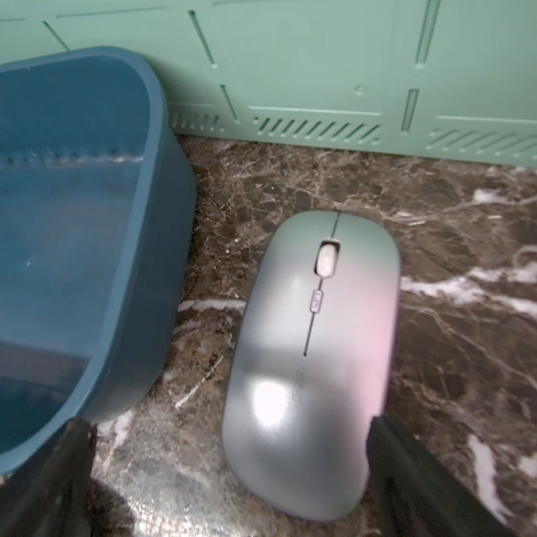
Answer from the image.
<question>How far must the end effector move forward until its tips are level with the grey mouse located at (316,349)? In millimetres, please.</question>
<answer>34</answer>
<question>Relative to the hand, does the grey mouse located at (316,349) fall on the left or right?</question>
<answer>right</answer>
